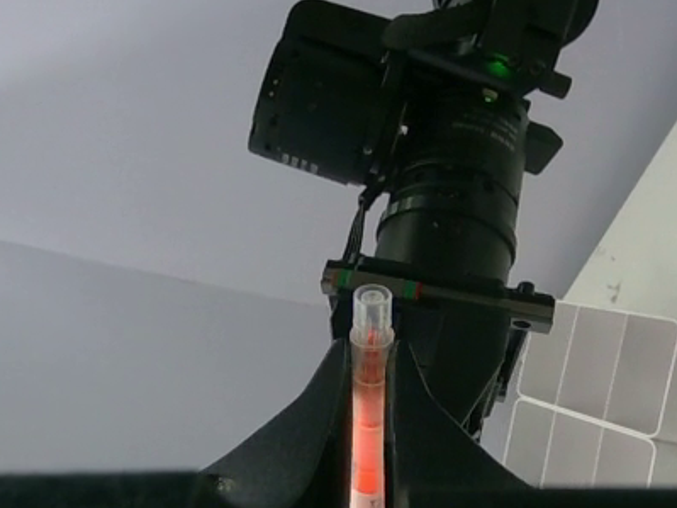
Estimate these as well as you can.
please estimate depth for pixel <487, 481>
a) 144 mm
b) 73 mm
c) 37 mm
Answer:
b
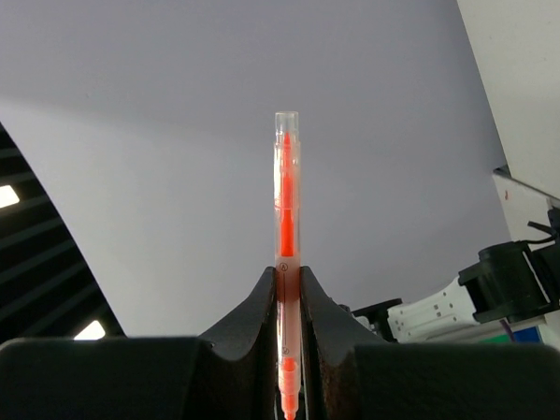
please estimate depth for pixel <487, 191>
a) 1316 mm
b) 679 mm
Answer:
b
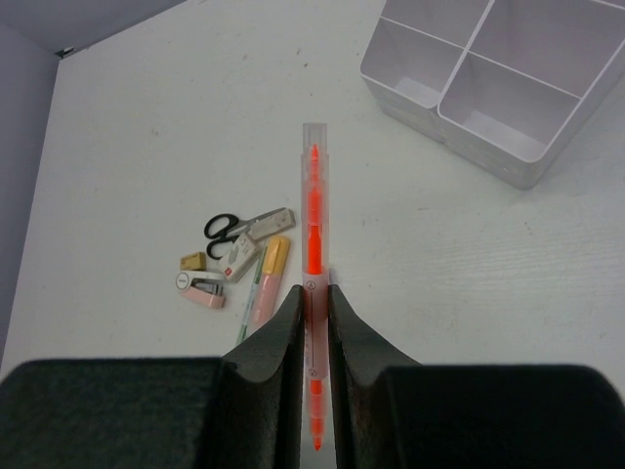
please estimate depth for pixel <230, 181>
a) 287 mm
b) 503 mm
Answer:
b
